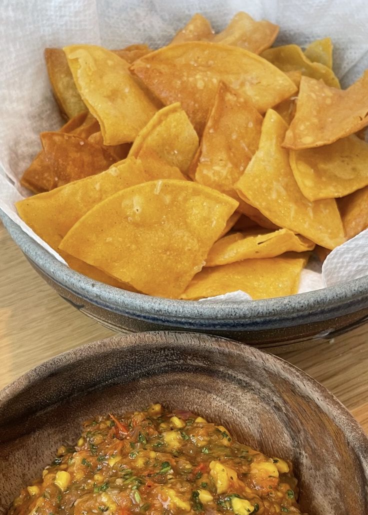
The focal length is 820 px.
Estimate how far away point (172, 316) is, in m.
0.33
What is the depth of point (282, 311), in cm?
32.3
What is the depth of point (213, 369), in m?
0.33
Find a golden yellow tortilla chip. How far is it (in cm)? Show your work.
Pixel: (152, 233)
Edge pixels: (60, 249), (235, 208)
Apparent span = √((235 − 60)² + (249 − 208)²) = 180 px
Physical span ≈ 8.0 cm
Depth = focal length × physical span / apparent span = 820 × 8.0 / 180 = 36.4 cm
